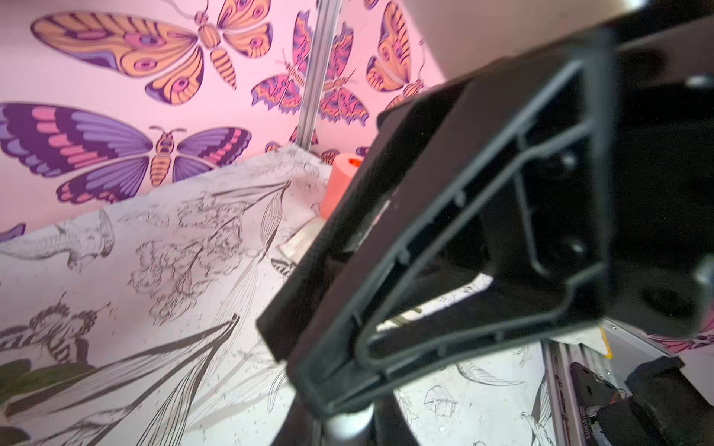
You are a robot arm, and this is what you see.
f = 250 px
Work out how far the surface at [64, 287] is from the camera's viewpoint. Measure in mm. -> 293 millimeters
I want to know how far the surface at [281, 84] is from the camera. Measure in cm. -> 60 centimeters
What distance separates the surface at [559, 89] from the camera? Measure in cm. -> 5 centimeters
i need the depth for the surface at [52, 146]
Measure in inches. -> 13 inches
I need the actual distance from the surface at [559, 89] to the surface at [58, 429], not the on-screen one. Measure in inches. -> 15 inches
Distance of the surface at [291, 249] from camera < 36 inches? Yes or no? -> Yes
